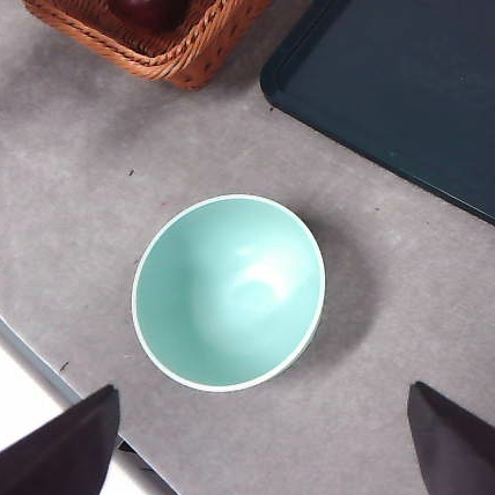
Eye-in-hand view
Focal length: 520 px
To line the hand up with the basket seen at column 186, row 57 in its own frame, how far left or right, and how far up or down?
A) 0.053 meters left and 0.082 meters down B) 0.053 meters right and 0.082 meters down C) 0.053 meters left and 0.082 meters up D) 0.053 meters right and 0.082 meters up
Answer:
C
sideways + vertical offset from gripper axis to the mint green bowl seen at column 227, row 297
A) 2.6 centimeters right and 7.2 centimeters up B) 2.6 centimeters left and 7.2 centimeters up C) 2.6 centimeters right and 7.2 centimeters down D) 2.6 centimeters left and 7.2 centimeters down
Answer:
D
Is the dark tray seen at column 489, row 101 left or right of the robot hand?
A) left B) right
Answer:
B
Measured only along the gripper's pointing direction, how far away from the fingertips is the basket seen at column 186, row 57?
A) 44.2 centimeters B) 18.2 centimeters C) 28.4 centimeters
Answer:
C
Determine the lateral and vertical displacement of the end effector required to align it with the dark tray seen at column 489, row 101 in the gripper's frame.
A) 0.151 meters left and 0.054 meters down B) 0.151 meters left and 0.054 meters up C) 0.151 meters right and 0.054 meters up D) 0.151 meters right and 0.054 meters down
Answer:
C
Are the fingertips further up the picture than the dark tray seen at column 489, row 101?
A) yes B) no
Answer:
B
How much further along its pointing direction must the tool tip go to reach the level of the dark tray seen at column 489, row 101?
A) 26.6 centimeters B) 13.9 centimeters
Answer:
A
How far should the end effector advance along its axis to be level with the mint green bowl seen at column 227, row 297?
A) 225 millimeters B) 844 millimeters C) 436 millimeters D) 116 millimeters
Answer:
A
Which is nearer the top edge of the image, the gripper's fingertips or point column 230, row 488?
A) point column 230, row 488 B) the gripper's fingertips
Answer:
B
